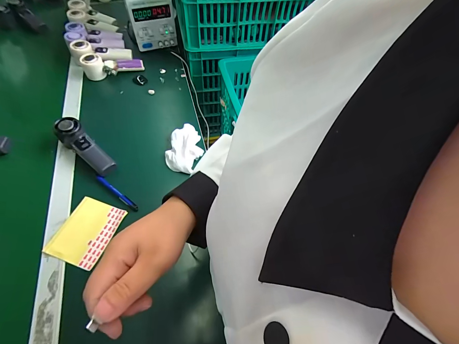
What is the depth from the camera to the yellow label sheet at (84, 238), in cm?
46.2
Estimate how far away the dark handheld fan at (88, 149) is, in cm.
54.5
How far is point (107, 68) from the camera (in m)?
0.679
